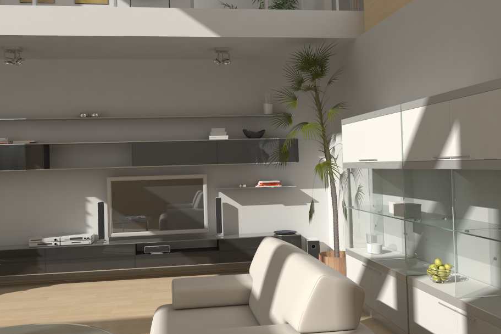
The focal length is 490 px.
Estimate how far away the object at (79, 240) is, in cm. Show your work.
Opposite edges: (60, 241), (95, 239)
Real span ≈ 41.6 cm
Apparent span = √((95 − 60)² + (241 − 239)²) = 35 px
Depth = focal length × real span / apparent span = 490 × 41.6 / 35 = 582.4 cm
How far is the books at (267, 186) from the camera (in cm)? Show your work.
Opposite edges: (255, 186), (281, 186)
Real span ≈ 32.8 cm
Apparent span = 281 − 255 = 26 px
Depth = focal length × real span / apparent span = 490 × 32.8 / 26 = 618.2 cm
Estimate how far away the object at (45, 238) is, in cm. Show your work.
Opposite edges: (29, 238), (60, 238)
Real span ≈ 36.7 cm
Apparent span = 60 − 29 = 31 px
Depth = focal length × real span / apparent span = 490 × 36.7 / 31 = 580.1 cm
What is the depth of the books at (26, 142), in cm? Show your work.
Opposite edges: (12, 143), (37, 142)
Real span ≈ 29.1 cm
Apparent span = √((37 − 12)² + (143 − 142)²) = 25 px
Depth = focal length × real span / apparent span = 490 × 29.1 / 25 = 570.4 cm
